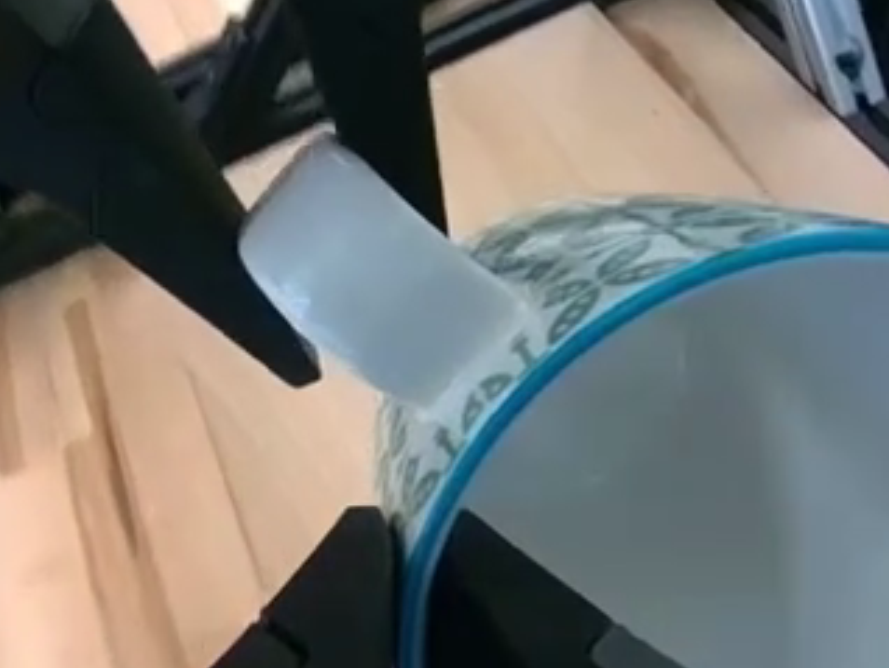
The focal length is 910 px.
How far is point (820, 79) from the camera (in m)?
0.361
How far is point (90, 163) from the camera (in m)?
0.098
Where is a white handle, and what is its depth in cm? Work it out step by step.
Pixel: (364, 278)
Edge pixels: (266, 190), (470, 365)
Size in pixels = √((470 - 266)² + (365 - 190)²) = 269 px
Actual size ≈ 3.1 cm
Depth = focal length · actual size / size in pixels = 910 · 3.1 / 269 = 10.5 cm
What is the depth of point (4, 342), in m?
0.407
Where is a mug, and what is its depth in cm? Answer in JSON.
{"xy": [795, 420], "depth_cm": 13.4}
